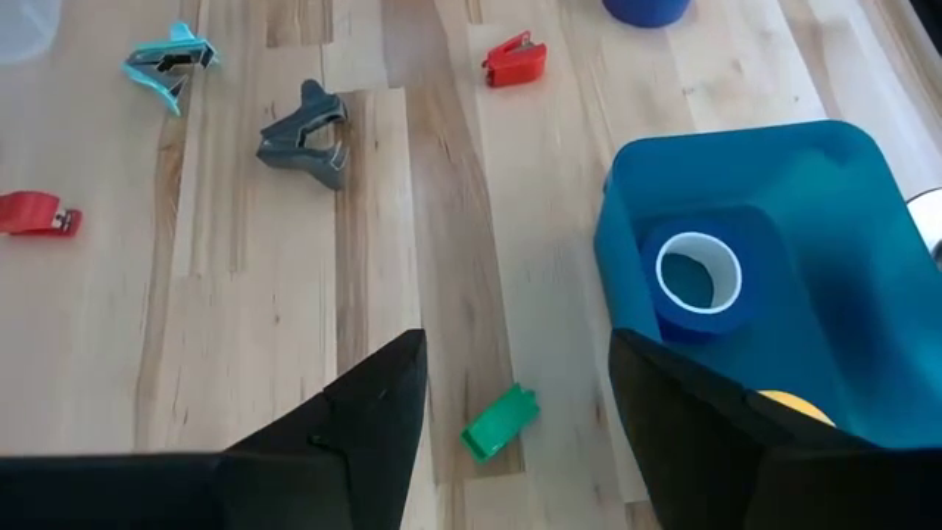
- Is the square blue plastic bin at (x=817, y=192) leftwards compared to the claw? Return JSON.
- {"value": false}
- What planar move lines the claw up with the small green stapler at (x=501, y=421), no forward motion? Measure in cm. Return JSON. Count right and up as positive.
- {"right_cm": -0.1, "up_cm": -8.9}
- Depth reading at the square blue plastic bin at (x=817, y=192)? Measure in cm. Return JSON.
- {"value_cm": 24.7}
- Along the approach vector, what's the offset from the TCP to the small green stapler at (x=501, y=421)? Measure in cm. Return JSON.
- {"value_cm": 8.6}
